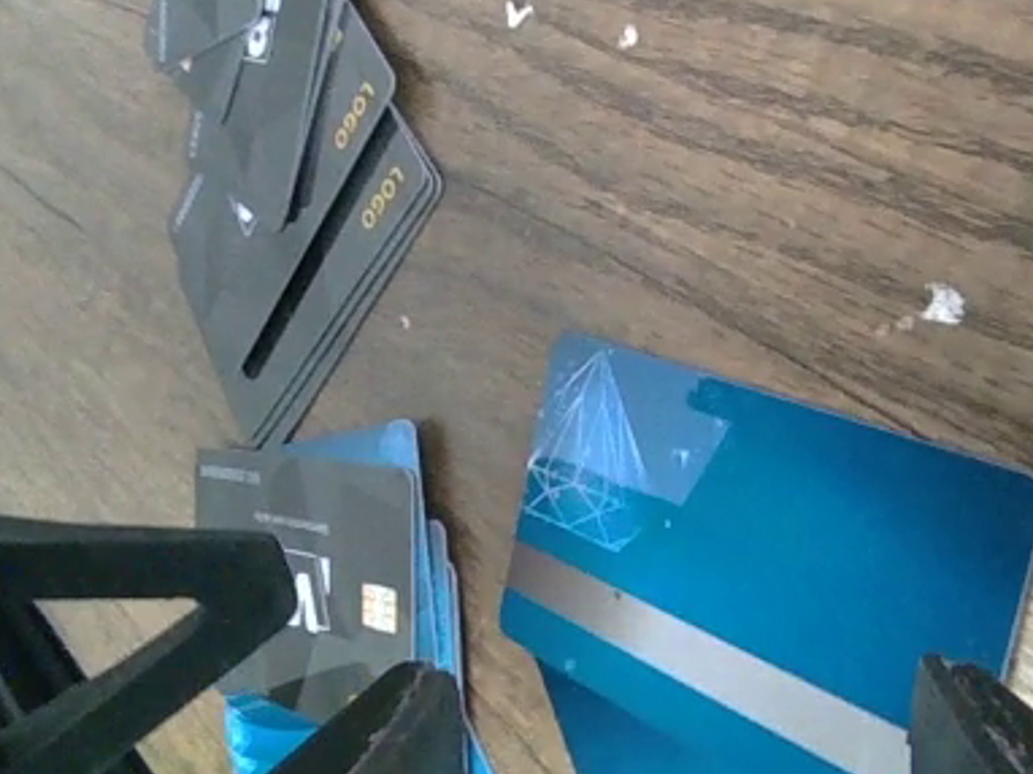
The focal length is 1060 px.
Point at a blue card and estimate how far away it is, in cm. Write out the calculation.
Location: (742, 561)
Opposite edges: (703, 751), (810, 411)
Apparent size = √((810 − 703)² + (751 − 411)²) = 356 px
Actual size ≈ 5.3 cm
Distance from the camera = focal length × actual size ÷ apparent size = 1060 × 5.3 ÷ 356 = 15.8 cm
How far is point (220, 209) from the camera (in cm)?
24.3
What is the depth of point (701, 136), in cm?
15.9
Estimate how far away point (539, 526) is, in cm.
17.8
